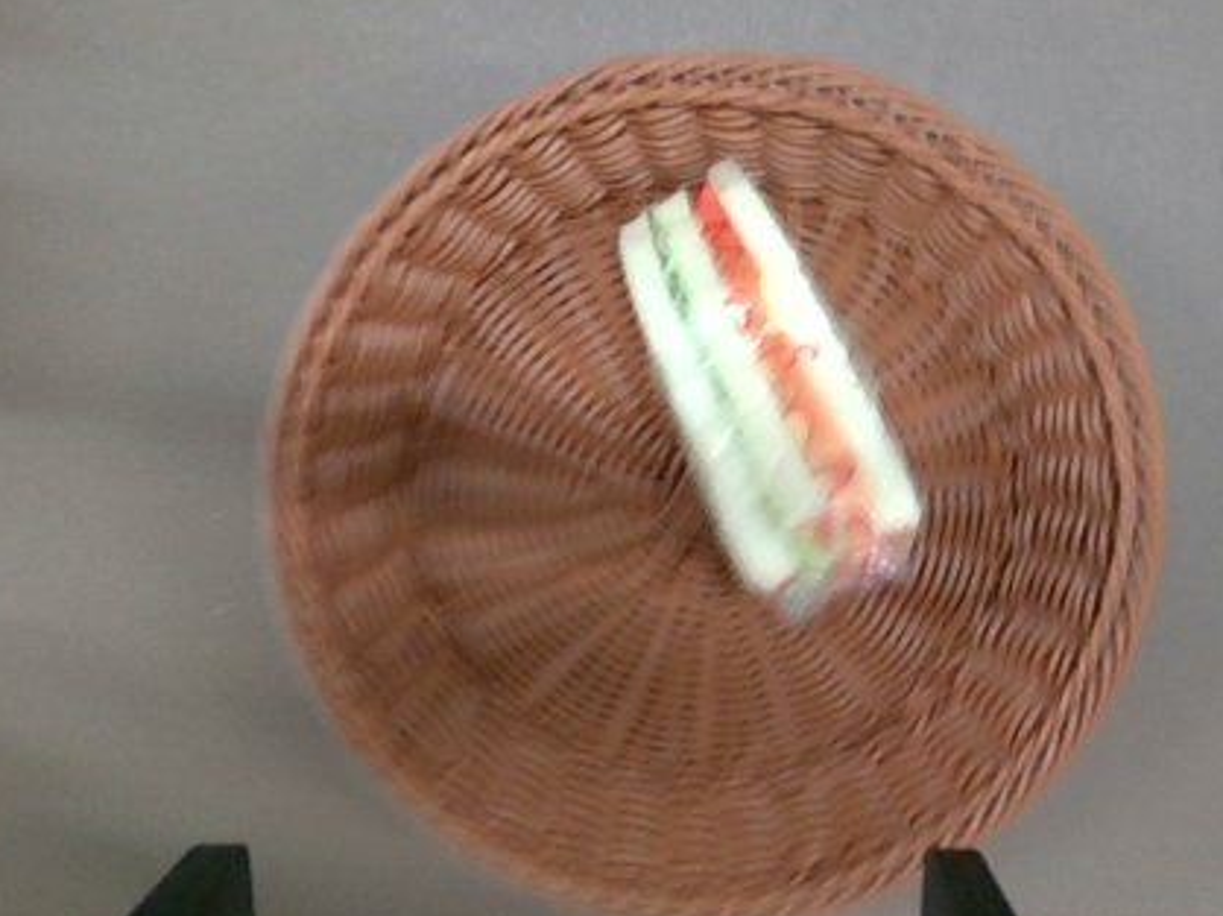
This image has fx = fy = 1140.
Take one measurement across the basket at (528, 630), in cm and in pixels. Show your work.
Physical size ≈ 28.8 cm
Edges: (270, 488), (1163, 488)
Size in pixels = 1163 − 270 = 893 px
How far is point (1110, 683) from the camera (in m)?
0.38
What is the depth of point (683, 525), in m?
0.41
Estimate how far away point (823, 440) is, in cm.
30.0
